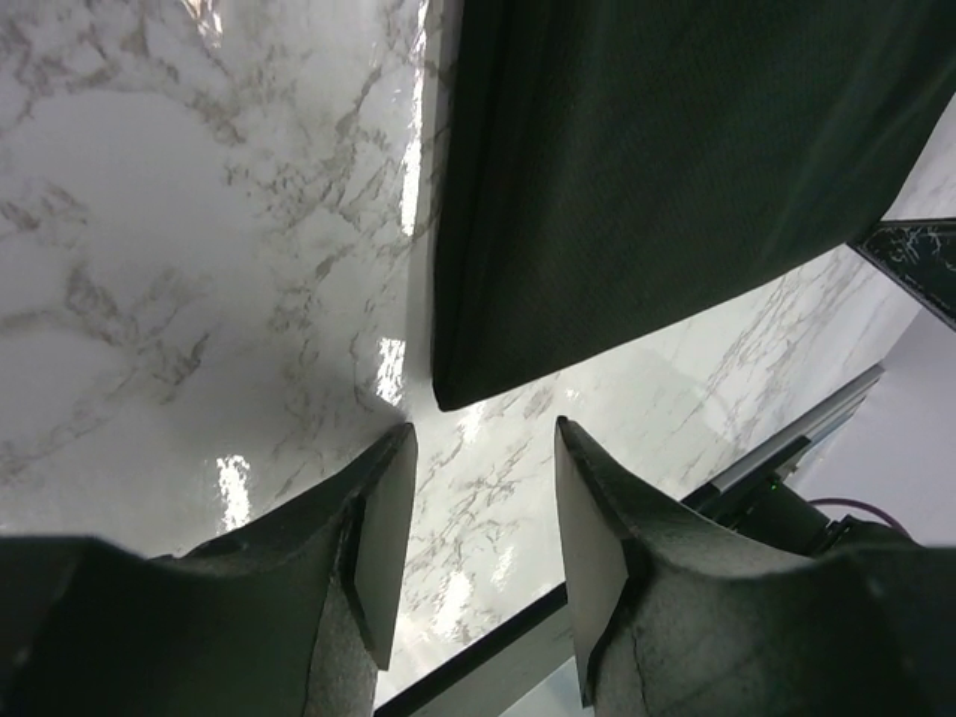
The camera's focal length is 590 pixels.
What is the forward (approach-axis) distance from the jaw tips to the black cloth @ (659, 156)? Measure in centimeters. The black cloth @ (659, 156): 3.8 centimeters.
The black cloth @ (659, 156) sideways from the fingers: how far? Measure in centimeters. 4.0 centimeters right or so.
